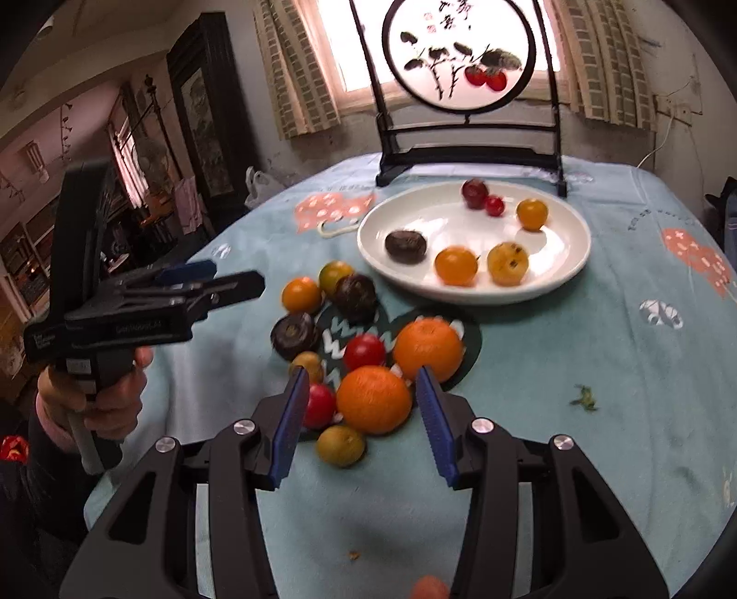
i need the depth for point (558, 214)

roughly 26.9 centimeters

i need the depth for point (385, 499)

roughly 12.9 centimeters

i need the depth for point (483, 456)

roughly 6.4 centimeters

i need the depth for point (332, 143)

roughly 126.1 centimeters

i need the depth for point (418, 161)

roughly 52.1 centimeters

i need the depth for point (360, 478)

roughly 14.2 centimeters

